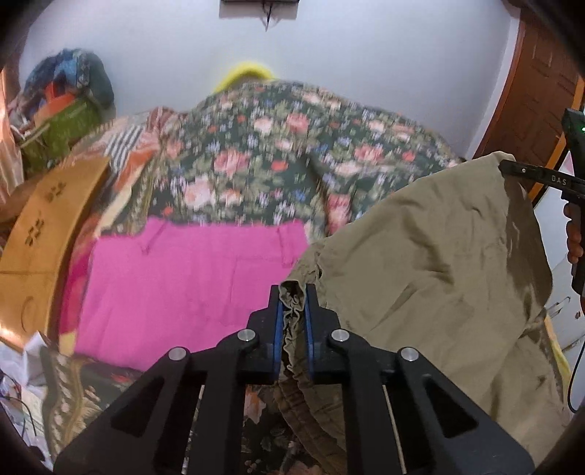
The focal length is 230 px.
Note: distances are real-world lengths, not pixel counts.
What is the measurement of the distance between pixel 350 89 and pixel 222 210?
1350 millimetres

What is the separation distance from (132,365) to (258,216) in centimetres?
22.1

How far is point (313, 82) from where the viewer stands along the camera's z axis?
1123mm

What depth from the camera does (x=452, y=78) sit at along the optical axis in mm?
1082

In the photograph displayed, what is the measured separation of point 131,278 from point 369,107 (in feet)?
1.984

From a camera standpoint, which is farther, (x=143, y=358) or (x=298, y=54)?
(x=298, y=54)

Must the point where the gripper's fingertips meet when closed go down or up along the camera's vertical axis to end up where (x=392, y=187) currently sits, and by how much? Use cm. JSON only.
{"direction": "up", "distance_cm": 9.6}

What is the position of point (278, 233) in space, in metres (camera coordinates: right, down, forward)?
(-0.017, -0.003, 0.235)

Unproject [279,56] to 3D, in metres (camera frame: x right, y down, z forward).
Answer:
(-0.081, -1.012, 0.963)

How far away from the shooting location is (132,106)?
939 mm

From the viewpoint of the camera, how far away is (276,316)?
0.091 meters

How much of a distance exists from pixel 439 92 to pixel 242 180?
1.799m

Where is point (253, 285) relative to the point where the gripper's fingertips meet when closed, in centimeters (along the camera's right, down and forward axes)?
(-3.6, 1.0, 6.6)

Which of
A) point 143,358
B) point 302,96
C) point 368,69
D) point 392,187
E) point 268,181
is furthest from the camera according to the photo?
point 368,69

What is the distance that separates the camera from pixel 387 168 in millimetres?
315

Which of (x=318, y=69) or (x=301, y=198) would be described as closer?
(x=301, y=198)

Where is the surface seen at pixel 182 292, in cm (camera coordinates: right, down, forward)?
(-9.9, 5.0, 17.9)

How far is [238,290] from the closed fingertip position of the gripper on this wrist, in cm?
7.9

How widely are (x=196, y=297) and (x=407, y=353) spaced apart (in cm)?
17.0

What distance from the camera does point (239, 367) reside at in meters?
0.062

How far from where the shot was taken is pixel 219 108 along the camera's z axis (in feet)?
1.395

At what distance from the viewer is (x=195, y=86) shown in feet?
3.254

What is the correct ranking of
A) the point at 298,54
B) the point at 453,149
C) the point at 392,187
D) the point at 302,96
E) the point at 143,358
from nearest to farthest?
1. the point at 143,358
2. the point at 392,187
3. the point at 302,96
4. the point at 298,54
5. the point at 453,149

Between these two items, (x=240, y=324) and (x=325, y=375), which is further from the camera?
(x=240, y=324)

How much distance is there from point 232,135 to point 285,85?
241 mm

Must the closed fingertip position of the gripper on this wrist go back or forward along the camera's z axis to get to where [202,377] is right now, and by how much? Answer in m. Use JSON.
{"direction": "back", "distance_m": 0.069}

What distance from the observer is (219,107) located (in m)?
0.427
